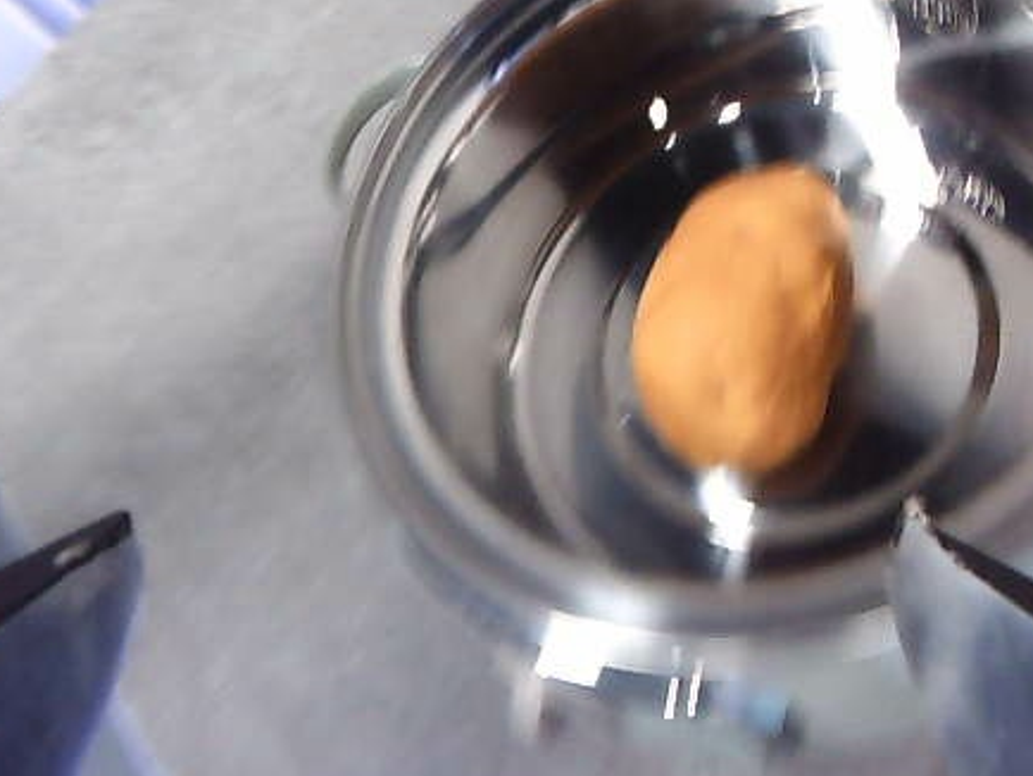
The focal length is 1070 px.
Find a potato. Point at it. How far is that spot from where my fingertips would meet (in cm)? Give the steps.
Where the fingertips would meet: pixel (518, 541), depth ≈ 13.4 cm
Potato: pixel (741, 327), depth ≈ 30.0 cm
Forward = object depth - fingertip depth = 30.0 - 13.4 = 16.6 cm
Right of the fingertips ≈ 6.2 cm
Down from the fingertips ≈ -2.8 cm
Total distance = √(forward² + right² + down²) = √(16.6² + 6.2² + (-2.8)²) = 17.9 cm
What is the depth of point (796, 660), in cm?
23.9
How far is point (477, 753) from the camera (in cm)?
38.6
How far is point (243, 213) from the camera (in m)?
0.56
